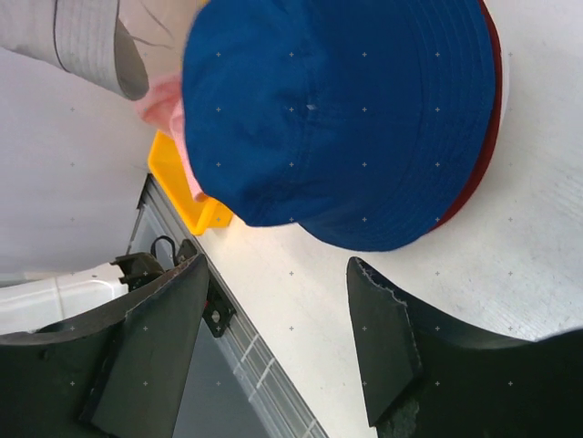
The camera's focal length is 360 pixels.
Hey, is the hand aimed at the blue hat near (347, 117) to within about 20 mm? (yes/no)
no
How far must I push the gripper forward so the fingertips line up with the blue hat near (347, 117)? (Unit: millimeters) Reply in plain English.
About 89 mm.
